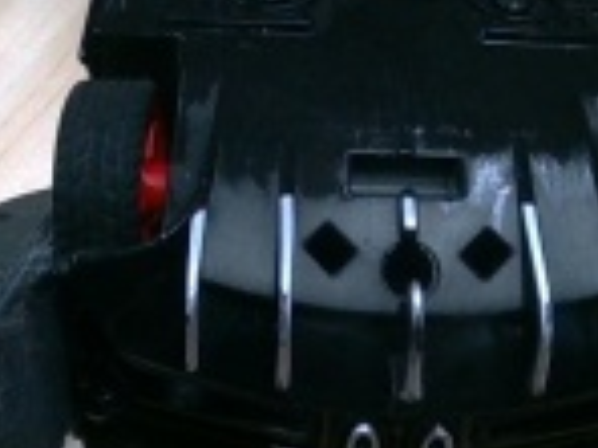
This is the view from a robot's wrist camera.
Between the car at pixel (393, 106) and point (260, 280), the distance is 2.0 centimeters.
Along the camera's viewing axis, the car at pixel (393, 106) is 7.5 centimeters out.
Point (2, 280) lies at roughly 7.1 centimeters from the camera.
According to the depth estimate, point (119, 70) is 8.3 centimeters from the camera.
